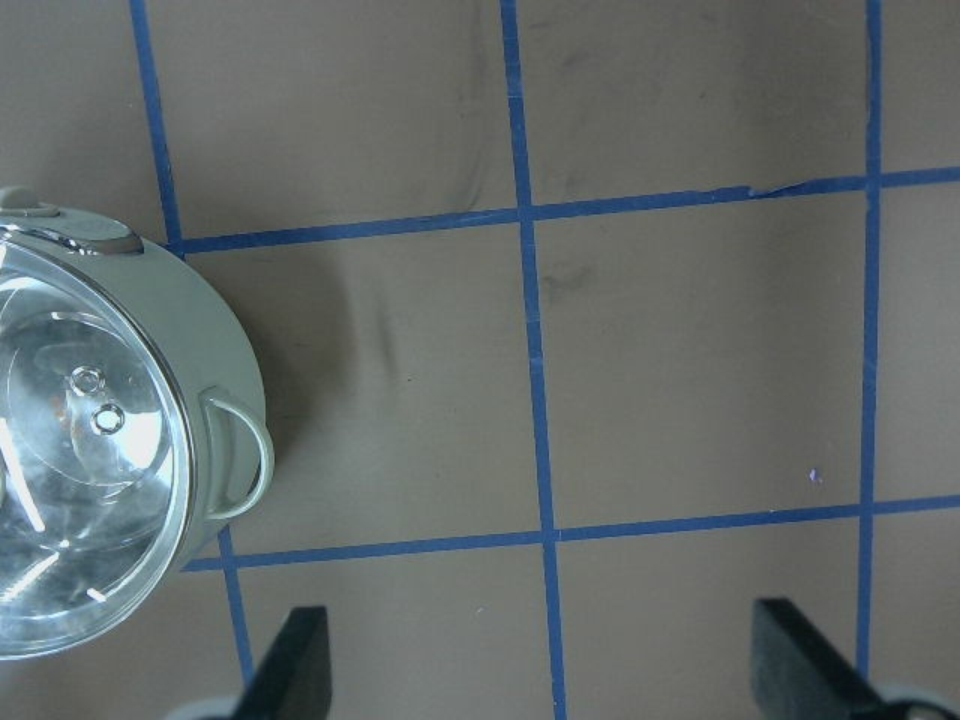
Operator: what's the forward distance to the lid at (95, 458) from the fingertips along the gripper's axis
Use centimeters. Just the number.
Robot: 28.9
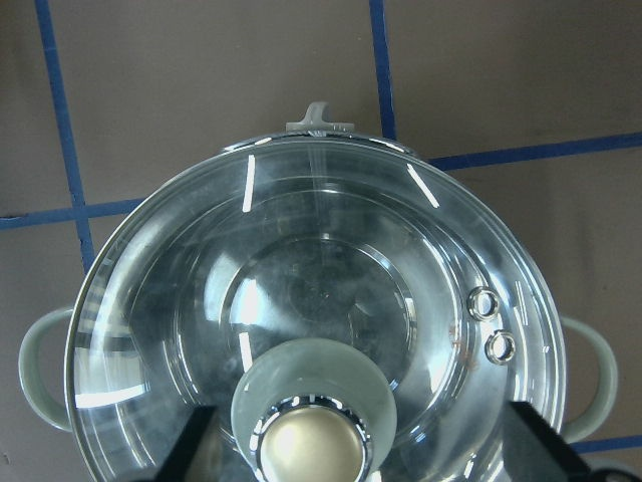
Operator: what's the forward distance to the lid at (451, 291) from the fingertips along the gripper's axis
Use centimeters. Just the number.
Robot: 9.0
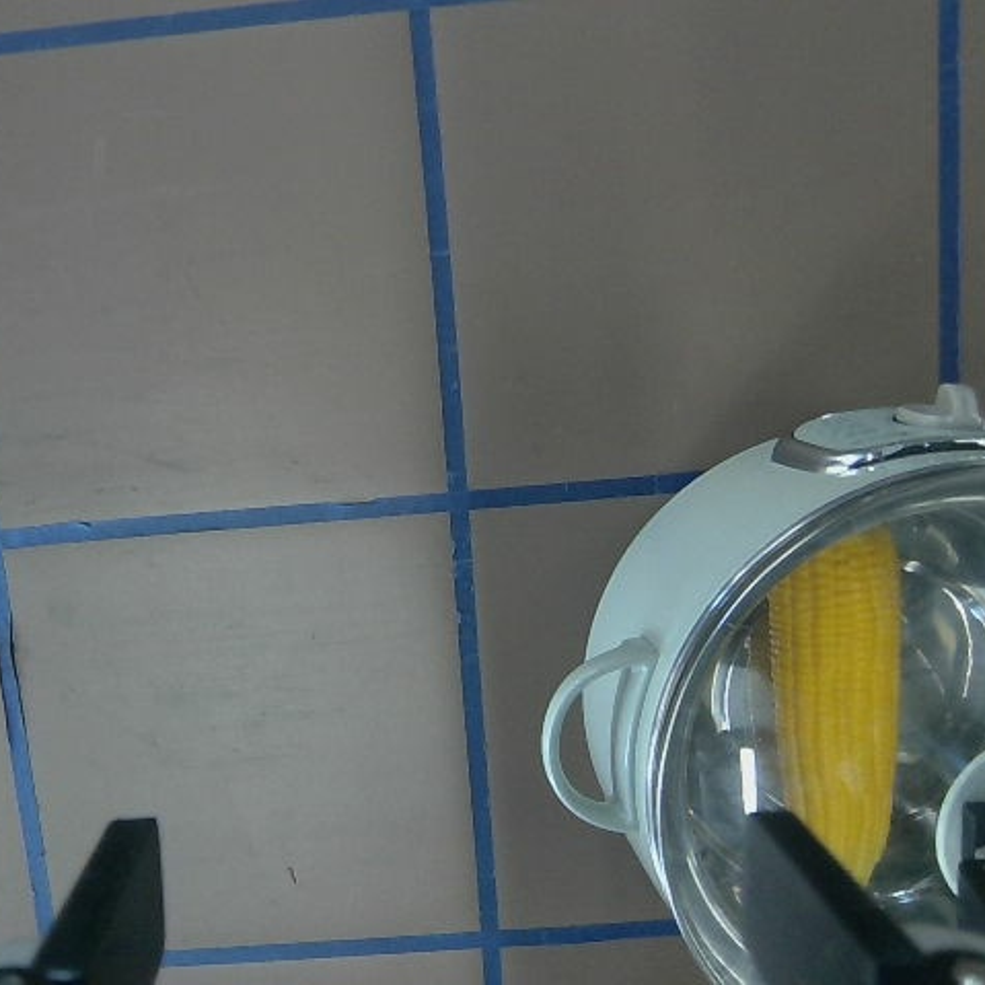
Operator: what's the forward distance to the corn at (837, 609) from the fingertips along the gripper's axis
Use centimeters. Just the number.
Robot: 22.1
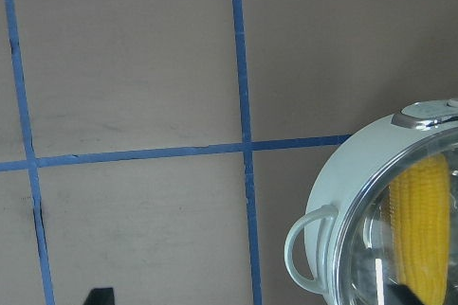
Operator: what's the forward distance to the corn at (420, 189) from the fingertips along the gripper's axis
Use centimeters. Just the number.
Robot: 22.1
